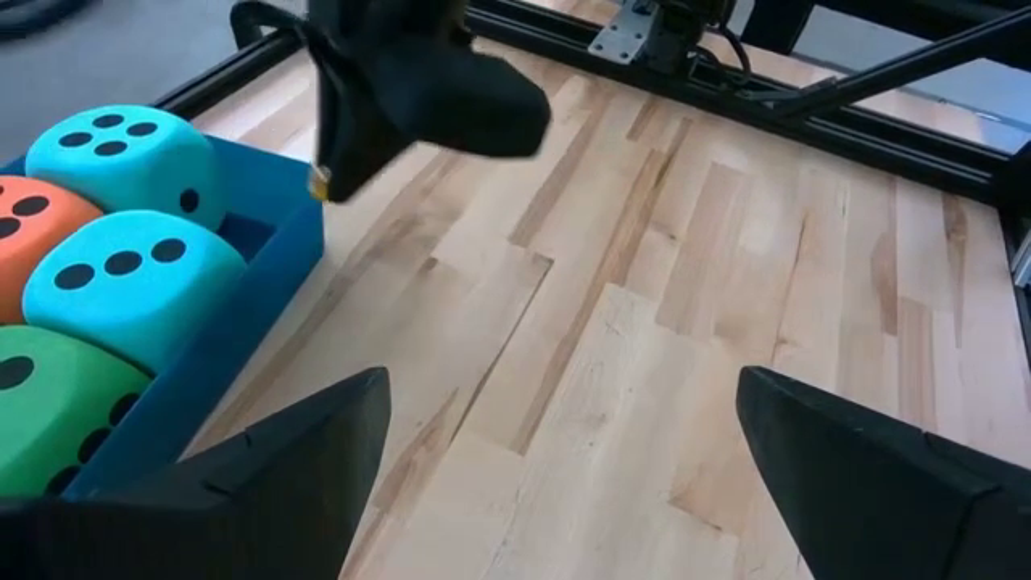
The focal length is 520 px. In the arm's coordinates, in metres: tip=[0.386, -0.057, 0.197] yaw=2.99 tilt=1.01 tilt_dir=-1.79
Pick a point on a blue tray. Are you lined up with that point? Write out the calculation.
Blue tray: at (277, 194)
Where the gripper would land, going straight down: (496, 572)
Gap right in the picture ~ -0.169 m
Gap up in the picture ~ 0.236 m
Picture right, in the arm's axes = (cos(yaw), sin(yaw)) = (cos(2.99), sin(2.99)) = (-0.989, 0.151)
Picture up, in the arm's axes = (-sin(yaw), cos(yaw)) = (-0.151, -0.989)
Move = gap right * picture right + gap up * picture up = -0.169 * (-0.989, 0.151) + 0.236 * (-0.151, -0.989) = (0.132, -0.259) m
Goal = tip + move = (0.386, -0.057) + (0.132, -0.259) = (0.518, -0.316) m
Length of the move = sqrt(0.132**2 + (-0.259)**2) = 0.291 m
Lined up (within 0.02 m)? 0.291 >= 0.02, so no
